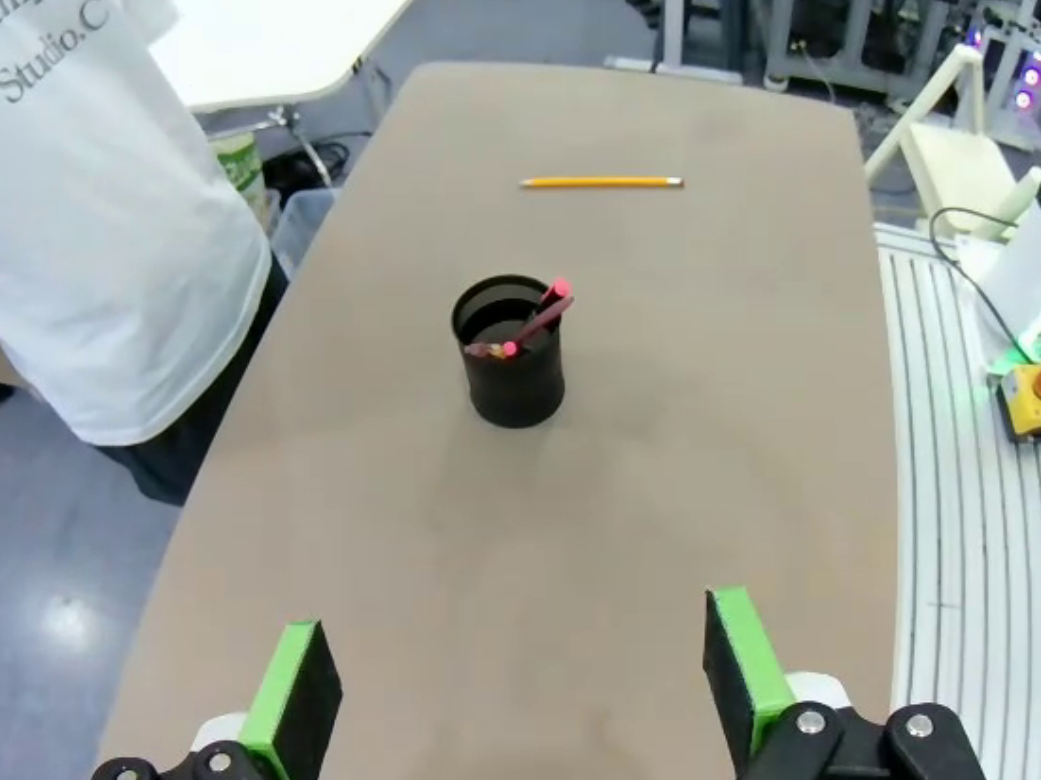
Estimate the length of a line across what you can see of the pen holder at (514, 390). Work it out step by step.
Actual span ≈ 12.1 cm
Edge pixels: (494, 278), (532, 423)
Span in pixels = √((532 - 494)² + (423 - 278)²) = 150 px
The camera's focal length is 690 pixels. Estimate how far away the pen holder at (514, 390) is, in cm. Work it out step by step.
Distance = focal length · actual span / span in pixels = 690 · 12.1 / 150 = 55.7 cm
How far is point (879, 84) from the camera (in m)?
2.038
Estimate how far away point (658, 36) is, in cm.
252.5
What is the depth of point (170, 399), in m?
0.720
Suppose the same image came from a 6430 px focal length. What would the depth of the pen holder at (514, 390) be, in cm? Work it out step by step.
Distance = focal length · actual span / span in pixels = 6430 · 12.1 / 150 = 518.7 cm
